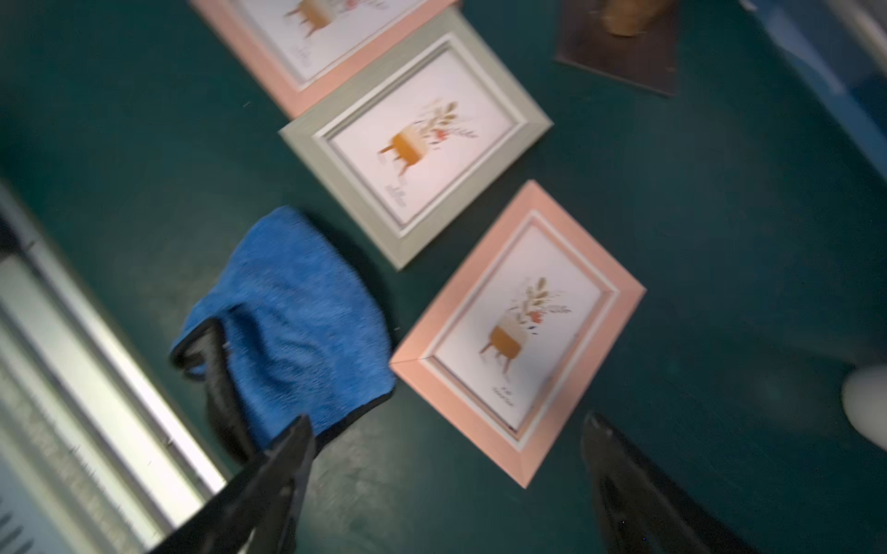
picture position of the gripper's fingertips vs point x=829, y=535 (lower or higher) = Higher.
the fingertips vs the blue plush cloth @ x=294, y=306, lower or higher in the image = Lower.
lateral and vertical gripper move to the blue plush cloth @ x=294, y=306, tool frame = Left by 4.1 in; down by 1.1 in.
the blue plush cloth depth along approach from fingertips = 4.7 in.
